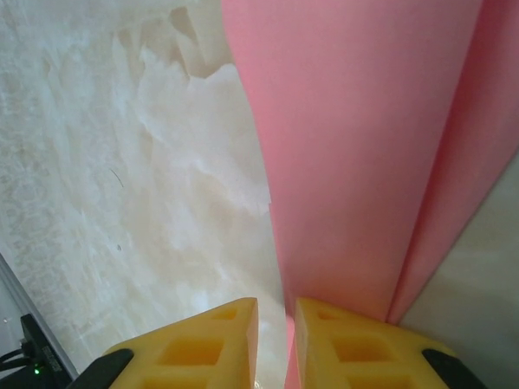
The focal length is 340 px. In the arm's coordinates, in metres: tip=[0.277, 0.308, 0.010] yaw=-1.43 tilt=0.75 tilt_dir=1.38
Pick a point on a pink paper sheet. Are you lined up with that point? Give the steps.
Pink paper sheet: at (364, 146)
Spot straight below the gripper: (288, 307)
Error right in the picture ~ 0.022 m
Error up in the picture ~ 0.047 m
Picture right, in the arm's axes = (cos(yaw), sin(yaw)) = (cos(-1.43), sin(-1.43)) = (0.140, -0.990)
Picture up, in the arm's axes = (-sin(yaw), cos(yaw)) = (0.990, 0.140)
Move = error right * picture right + error up * picture up = 0.022 * (0.140, -0.990) + 0.047 * (0.990, 0.140) = (0.050, -0.015) m
New position = tip + move = (0.277, 0.308) + (0.050, -0.015) = (0.327, 0.293) m
Distance to move = sqrt(0.050**2 + (-0.015)**2) = 0.052 m
Lined up (within 0.02 m)? 0.052 >= 0.02, so no
